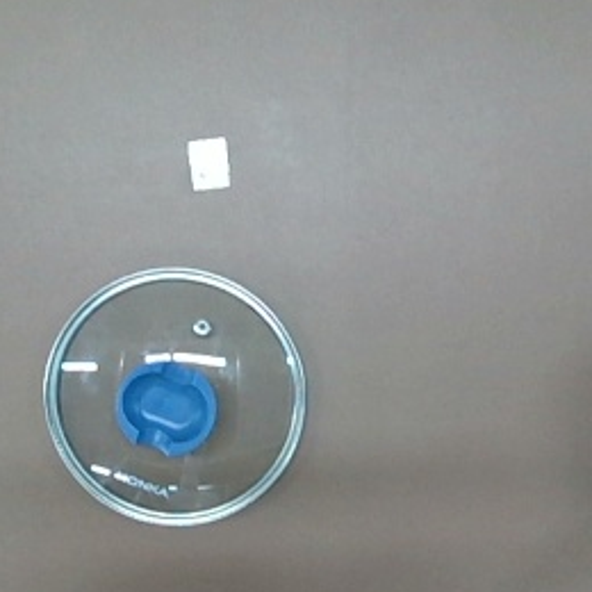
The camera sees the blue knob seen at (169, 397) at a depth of 536 mm.
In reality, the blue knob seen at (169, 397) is 62 mm wide.
